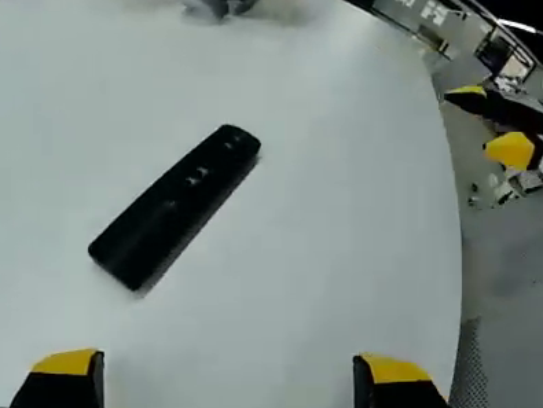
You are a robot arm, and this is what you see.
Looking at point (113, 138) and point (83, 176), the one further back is point (113, 138).
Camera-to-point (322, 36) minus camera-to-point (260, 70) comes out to 20cm.
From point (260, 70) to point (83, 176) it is 25cm.
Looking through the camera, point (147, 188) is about 17cm away.
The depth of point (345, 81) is 41cm.
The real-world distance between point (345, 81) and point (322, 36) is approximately 21cm.
